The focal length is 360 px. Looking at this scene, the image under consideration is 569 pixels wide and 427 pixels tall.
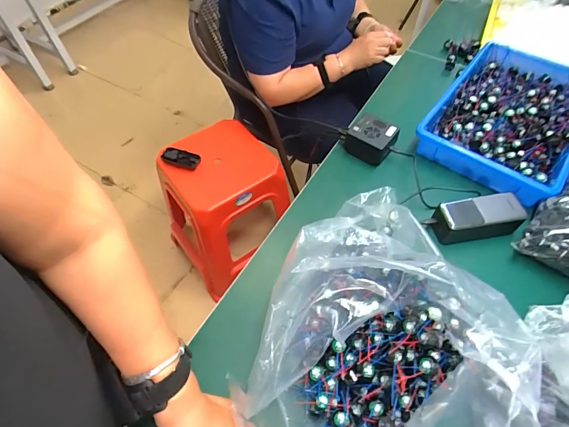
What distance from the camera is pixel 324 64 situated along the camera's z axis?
979 millimetres

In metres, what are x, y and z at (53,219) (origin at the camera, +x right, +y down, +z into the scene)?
(-0.161, 0.004, 0.248)

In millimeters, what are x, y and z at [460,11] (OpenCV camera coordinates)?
(538, -618, 1089)

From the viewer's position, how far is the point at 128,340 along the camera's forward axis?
1.032ft

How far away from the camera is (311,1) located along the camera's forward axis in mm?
954

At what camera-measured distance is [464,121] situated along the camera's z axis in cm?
69.7

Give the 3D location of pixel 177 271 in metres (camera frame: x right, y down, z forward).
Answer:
(-0.409, 0.220, 1.361)

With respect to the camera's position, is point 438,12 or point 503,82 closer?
point 503,82

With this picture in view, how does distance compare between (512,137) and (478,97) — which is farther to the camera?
(478,97)

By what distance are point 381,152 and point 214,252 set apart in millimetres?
634

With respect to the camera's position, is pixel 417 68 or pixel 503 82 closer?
pixel 503 82

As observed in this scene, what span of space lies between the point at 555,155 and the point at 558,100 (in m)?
0.153

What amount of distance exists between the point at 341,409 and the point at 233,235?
113.4 centimetres

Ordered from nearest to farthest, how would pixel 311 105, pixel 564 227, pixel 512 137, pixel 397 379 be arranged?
1. pixel 397 379
2. pixel 564 227
3. pixel 512 137
4. pixel 311 105

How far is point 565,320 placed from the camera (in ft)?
1.082

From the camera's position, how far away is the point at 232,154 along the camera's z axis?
3.481ft

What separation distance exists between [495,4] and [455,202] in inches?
30.46

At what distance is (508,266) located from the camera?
0.570 m

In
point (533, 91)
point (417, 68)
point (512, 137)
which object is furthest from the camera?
point (417, 68)

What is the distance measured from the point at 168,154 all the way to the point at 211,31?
49.3 centimetres

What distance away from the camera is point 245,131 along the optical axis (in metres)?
1.141

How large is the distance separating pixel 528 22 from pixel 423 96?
1.267 ft

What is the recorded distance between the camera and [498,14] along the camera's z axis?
3.358ft
